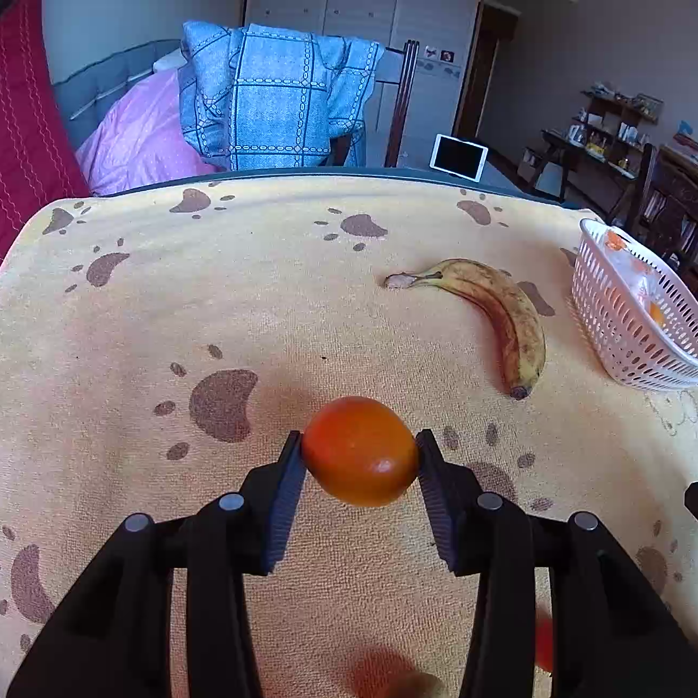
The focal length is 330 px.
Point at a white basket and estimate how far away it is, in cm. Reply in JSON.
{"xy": [642, 355], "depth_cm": 16.4}
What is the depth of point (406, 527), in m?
0.135
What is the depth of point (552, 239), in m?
0.346
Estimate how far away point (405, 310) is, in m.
0.223
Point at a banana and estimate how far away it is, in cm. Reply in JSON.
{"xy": [487, 286], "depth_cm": 22.0}
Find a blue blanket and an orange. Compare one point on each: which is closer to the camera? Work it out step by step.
Blue blanket: at (263, 95), depth ≈ 41.0 cm
Orange: at (358, 449), depth ≈ 9.8 cm
Depths: 9.8 < 41.0
Closer: orange
